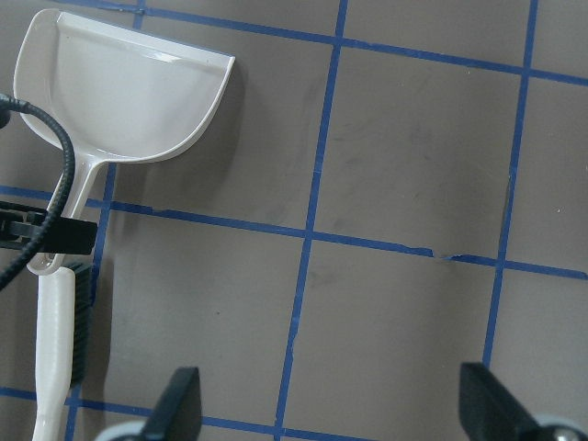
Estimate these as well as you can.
What's the camera's distance to the spot at pixel <199, 96>, in centimetres?
Answer: Approx. 51.0cm.
If I'm looking through this camera, how far away is the spot at pixel <568, 385>, in centimetres?
Answer: Approx. 51.6cm.
How far does the spot at pixel <491, 232> lie from the point of view of this shot, in centimetres?
Answer: Approx. 51.7cm.
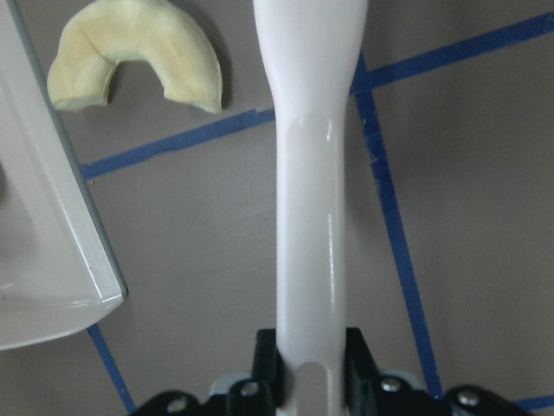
What's the camera's distance to the spot at pixel <197, 35>, in centimetres?
Answer: Approx. 21.4cm.
If I'm looking through this camera, how far away is the spot at pixel <67, 257>, in centimetres?
Answer: Approx. 29.4cm.
How far does the spot at pixel <253, 139> lie from the point of view of this shot, in centimetres?
Answer: Approx. 24.8cm.
